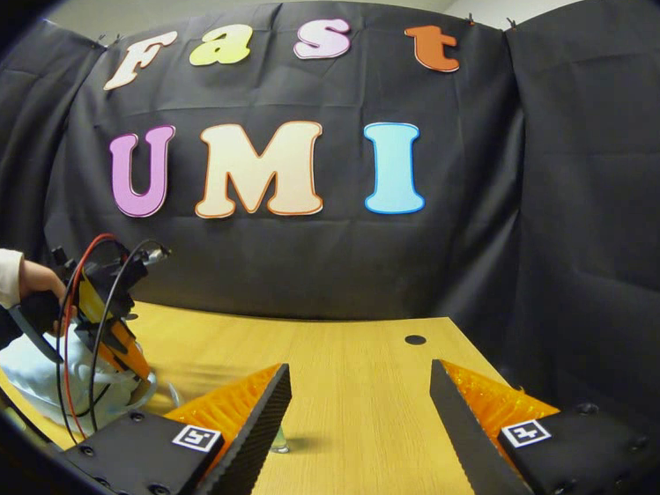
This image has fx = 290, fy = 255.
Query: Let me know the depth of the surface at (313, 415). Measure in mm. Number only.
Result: 411
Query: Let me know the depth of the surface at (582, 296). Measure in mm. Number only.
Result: 514
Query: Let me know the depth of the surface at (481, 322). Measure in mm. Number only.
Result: 812
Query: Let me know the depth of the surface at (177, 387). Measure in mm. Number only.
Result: 448
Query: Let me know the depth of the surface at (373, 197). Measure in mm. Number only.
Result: 755
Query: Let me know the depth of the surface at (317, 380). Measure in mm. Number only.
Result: 521
